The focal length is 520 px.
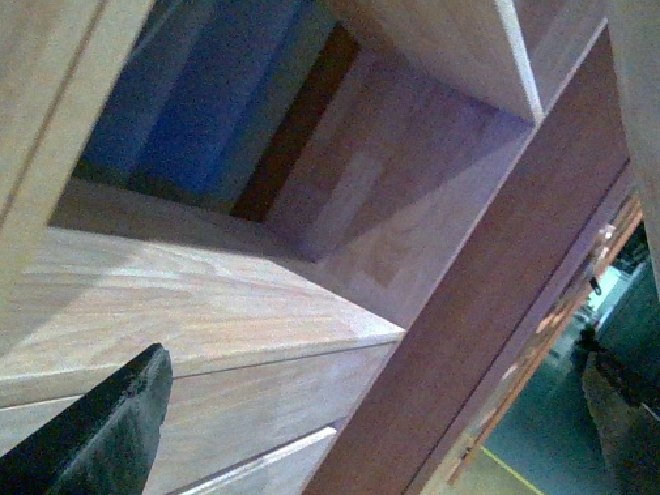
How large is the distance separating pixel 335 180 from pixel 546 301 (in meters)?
0.335

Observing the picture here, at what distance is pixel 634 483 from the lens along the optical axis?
86 mm

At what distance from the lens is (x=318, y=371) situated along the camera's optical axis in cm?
53.0

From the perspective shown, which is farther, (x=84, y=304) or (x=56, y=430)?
(x=84, y=304)

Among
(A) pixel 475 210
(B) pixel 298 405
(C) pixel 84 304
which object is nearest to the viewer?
(C) pixel 84 304

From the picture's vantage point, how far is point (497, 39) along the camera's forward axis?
446 millimetres

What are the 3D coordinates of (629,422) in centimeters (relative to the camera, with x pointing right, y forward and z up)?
(5.0, 8.6, -2.9)

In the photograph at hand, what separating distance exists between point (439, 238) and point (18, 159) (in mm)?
568

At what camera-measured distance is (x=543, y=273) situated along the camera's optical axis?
703 mm

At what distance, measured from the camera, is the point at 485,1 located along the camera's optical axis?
0.388 m

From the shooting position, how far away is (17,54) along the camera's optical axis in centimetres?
15.4

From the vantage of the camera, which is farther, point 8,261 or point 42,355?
point 42,355

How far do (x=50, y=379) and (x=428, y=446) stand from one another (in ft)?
2.013

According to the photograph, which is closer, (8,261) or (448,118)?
(8,261)

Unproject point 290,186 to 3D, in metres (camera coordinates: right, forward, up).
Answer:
(-0.059, 0.786, 0.092)

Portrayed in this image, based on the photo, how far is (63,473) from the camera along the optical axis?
0.216ft

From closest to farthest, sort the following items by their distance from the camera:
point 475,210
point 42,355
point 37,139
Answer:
point 37,139
point 42,355
point 475,210

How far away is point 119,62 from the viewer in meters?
0.171

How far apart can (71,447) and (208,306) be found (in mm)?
376

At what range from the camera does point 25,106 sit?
16.1cm

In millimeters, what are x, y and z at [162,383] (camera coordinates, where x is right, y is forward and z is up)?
(-31, 95, -25)

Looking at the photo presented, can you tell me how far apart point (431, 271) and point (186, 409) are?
1.300ft

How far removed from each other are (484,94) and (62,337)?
1.810ft
